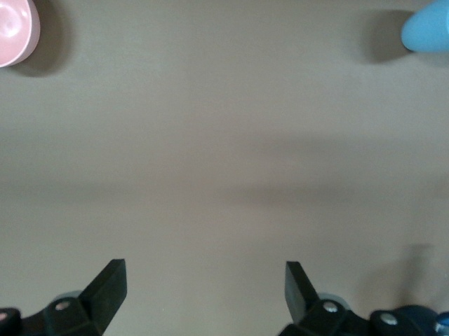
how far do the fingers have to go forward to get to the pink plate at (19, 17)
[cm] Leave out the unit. 25
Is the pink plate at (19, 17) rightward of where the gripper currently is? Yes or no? No.
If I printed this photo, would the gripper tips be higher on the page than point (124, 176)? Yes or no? No.
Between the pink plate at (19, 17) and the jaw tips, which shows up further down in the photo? The jaw tips.
